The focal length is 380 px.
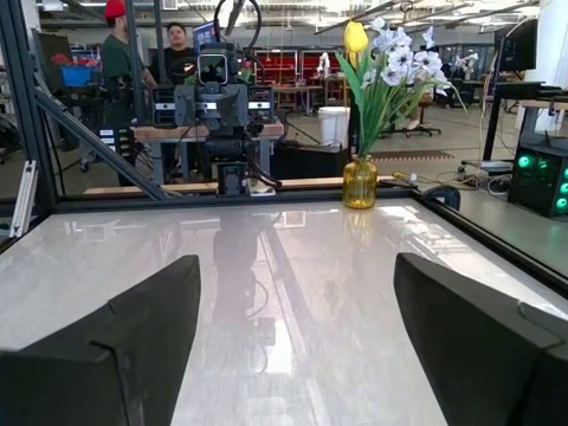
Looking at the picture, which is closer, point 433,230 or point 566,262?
point 433,230

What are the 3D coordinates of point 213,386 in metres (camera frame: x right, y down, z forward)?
(-0.060, 0.146, 0.321)

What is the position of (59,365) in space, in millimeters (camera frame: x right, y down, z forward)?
(-28, 19, 46)

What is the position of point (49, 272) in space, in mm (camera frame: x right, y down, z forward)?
(-317, 81, 493)

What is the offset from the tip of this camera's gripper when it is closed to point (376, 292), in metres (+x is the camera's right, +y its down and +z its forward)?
(0.107, 0.077, 0.357)

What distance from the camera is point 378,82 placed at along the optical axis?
62.8cm

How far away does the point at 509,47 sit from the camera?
3617 mm

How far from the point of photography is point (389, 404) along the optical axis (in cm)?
31.0

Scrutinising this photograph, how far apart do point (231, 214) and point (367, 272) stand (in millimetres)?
299

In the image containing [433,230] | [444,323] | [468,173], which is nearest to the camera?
[444,323]

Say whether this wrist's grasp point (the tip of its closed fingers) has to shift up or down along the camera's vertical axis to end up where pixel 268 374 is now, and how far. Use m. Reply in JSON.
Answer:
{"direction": "down", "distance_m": 0.123}

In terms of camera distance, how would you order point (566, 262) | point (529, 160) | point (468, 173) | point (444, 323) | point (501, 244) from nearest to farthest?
point (444, 323), point (501, 244), point (566, 262), point (529, 160), point (468, 173)

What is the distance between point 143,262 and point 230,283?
13.9 centimetres

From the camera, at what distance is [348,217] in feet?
2.31

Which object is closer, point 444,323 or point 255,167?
point 444,323

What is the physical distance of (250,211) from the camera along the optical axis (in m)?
0.73

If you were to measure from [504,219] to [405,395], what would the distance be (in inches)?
124.45

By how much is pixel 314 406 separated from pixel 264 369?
56 millimetres

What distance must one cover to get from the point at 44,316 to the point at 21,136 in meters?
0.42

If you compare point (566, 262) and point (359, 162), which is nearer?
point (359, 162)

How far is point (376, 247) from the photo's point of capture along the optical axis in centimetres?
58.6

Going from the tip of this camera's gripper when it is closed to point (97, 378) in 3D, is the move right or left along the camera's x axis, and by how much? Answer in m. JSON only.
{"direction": "left", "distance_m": 0.029}

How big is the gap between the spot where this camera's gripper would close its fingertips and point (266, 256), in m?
0.45

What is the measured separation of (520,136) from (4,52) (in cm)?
399.7

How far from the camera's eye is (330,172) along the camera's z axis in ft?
9.14

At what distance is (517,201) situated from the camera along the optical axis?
342.6 cm

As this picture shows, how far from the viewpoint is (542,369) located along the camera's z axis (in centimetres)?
6.1
